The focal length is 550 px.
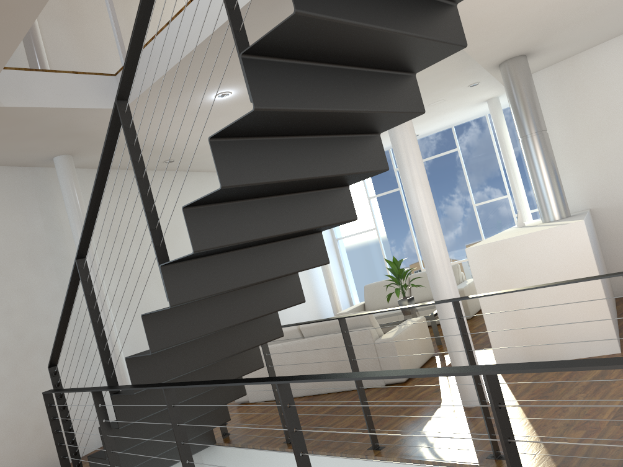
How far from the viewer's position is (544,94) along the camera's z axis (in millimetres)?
5149

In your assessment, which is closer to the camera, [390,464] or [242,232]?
[242,232]

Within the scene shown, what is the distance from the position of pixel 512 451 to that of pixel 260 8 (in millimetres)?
2567

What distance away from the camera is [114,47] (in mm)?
5862

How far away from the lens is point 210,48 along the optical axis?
10.8 ft

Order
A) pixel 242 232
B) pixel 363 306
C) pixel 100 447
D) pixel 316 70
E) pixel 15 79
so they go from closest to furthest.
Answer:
1. pixel 316 70
2. pixel 242 232
3. pixel 15 79
4. pixel 100 447
5. pixel 363 306

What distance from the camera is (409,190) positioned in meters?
3.16

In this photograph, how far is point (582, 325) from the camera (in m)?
3.43

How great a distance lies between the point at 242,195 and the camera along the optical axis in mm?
2017

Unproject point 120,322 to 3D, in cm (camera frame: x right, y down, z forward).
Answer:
(-174, 81, 500)

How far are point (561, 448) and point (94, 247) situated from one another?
12.2ft

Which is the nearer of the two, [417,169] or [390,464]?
[390,464]

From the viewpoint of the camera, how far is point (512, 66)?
176 inches

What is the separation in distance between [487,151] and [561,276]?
15.6 ft

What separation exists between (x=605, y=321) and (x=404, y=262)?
17.2 ft

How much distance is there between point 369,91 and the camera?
202 centimetres

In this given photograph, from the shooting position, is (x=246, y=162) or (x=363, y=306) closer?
(x=246, y=162)

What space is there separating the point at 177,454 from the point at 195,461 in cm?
38

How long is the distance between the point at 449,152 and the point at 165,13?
17.9 feet

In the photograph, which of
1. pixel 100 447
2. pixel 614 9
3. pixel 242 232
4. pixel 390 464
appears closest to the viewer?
pixel 242 232

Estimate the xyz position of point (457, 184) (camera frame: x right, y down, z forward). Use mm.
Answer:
(2147, -721, 8128)

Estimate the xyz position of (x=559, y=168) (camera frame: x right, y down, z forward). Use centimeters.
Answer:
(232, -61, 515)

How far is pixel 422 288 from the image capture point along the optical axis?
659cm
